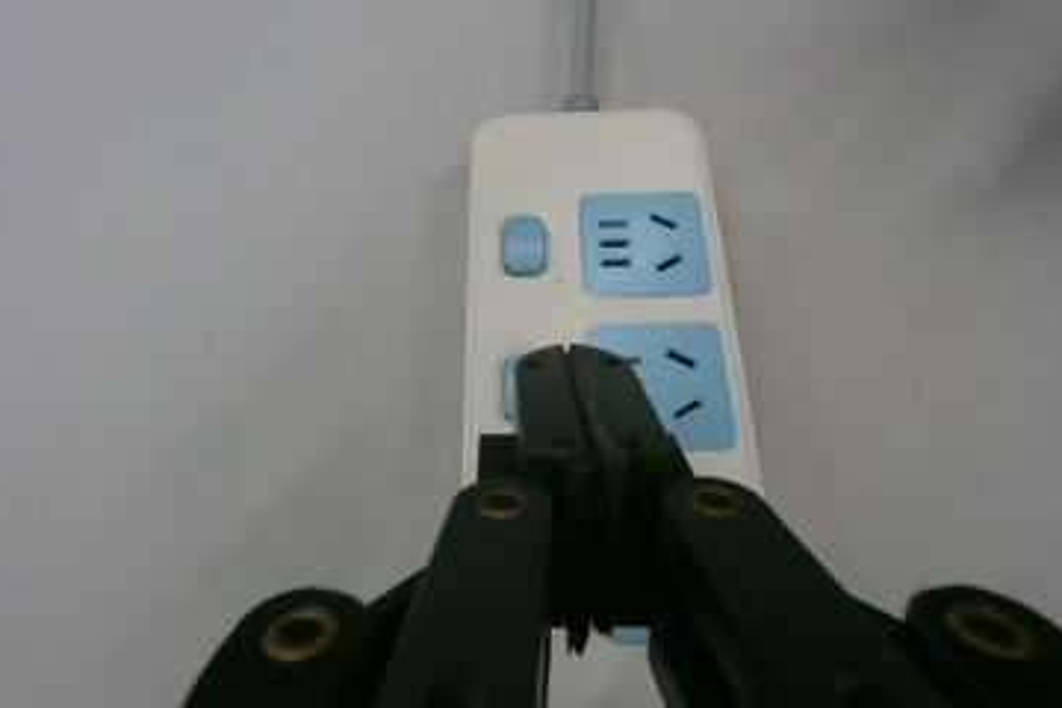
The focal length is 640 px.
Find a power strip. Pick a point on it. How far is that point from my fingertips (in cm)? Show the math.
Where the fingertips would meet: at (574, 390), depth ≈ 11.2 cm
Power strip: at (597, 255), depth ≈ 17.3 cm
Ahead = object depth − fingertip depth = 17.3 − 11.2 = 6.1 cm
Right of the fingertips ≈ 1.2 cm
Down from the fingertips ≈ -3.3 cm
Straight-line distance = √(ahead² + right² + down²) = √(6.1² + 1.2² + (-3.3)²) = 7.0 cm
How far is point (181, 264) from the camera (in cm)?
21.3
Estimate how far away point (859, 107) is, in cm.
23.0
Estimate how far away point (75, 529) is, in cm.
17.6
